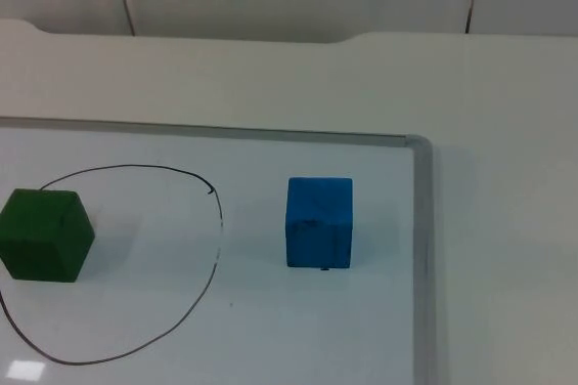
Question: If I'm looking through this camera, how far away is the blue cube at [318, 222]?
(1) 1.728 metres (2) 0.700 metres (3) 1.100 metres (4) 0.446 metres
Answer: 4

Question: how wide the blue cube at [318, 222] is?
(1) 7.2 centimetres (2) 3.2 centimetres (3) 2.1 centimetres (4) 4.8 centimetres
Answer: 4

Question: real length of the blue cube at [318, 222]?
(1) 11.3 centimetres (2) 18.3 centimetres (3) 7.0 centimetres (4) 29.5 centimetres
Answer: 3

